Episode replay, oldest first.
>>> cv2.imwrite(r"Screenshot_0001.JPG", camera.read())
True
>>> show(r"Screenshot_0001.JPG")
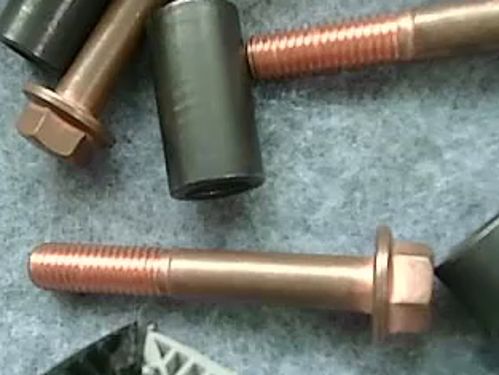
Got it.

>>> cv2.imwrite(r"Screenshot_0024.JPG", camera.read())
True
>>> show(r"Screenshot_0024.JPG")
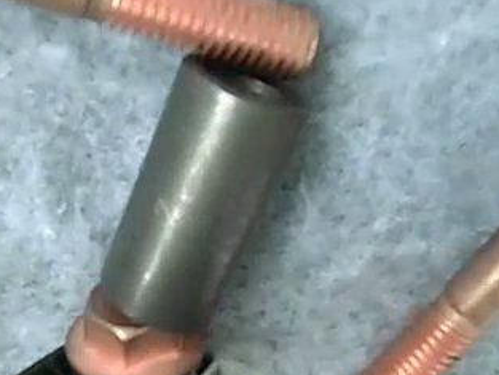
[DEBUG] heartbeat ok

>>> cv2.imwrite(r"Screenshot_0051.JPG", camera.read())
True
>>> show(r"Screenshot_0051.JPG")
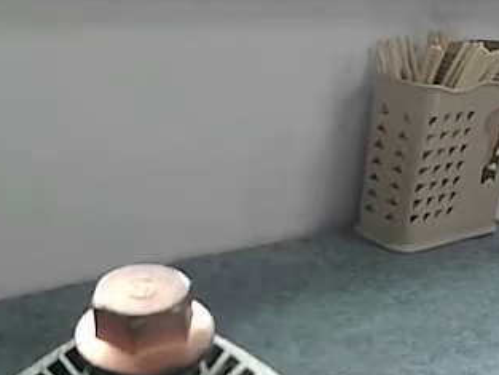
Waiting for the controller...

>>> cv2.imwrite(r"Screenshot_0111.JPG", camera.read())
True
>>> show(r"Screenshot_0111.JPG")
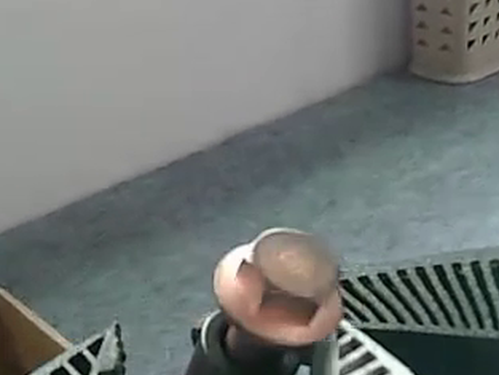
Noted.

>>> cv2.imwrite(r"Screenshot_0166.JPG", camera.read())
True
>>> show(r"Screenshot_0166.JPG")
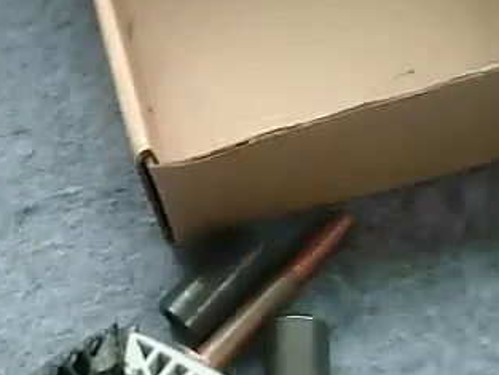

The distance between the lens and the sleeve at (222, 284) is 8.0 inches.
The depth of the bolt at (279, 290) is 8.1 inches.
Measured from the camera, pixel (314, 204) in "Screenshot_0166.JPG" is 8.9 inches away.
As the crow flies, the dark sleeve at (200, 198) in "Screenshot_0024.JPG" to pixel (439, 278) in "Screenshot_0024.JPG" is 2.0 inches.
